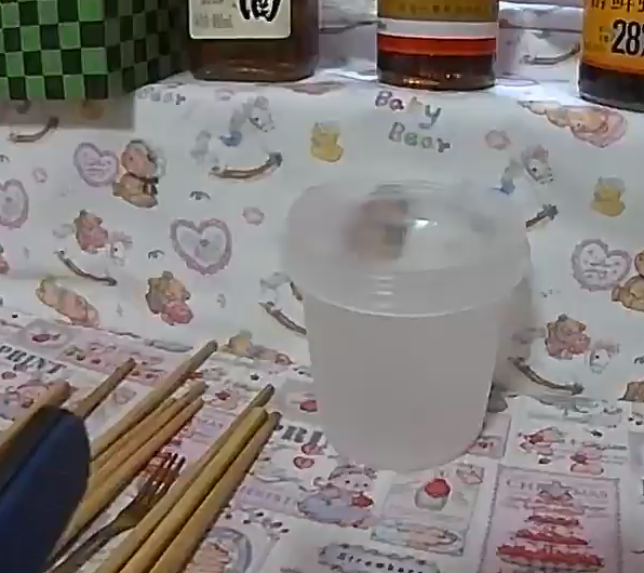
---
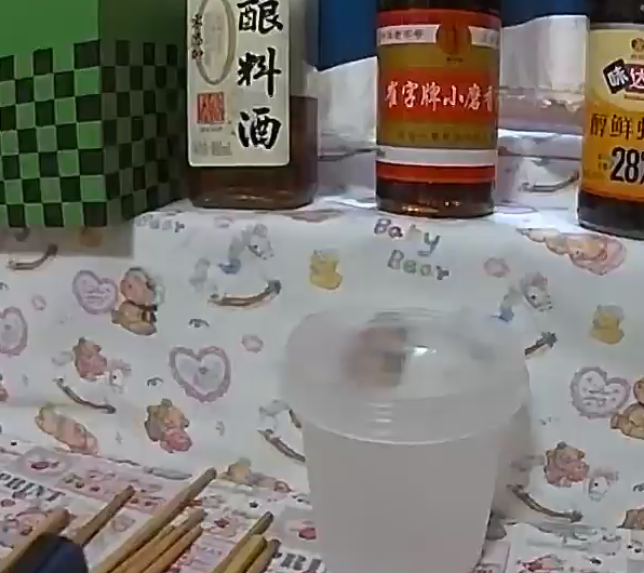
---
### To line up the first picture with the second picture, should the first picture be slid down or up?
down

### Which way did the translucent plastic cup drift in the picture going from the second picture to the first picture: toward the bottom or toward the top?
toward the top

